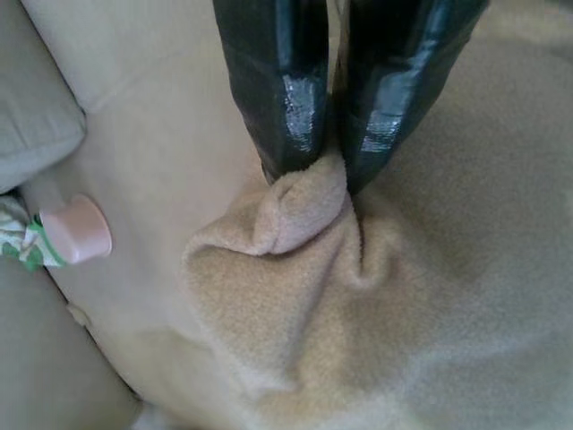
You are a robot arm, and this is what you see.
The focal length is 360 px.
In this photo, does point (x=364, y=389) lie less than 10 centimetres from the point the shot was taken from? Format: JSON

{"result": true}

